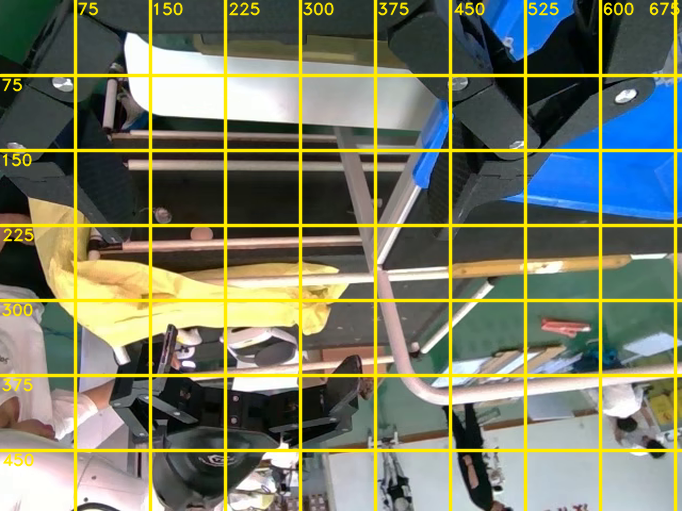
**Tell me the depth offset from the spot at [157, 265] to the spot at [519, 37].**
Approximately -0.694 m.

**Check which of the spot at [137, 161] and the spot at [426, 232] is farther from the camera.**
The spot at [137, 161].

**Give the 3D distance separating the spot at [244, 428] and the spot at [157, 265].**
Approximately 0.925 m.

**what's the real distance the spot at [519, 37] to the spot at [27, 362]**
Approximately 1.354 m.

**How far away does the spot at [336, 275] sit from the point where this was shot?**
Approximately 1.257 m.

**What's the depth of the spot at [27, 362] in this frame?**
Approximately 1.192 m.

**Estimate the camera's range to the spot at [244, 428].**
Approximately 0.318 m.

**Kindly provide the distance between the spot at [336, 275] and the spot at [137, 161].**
Approximately 0.653 m.

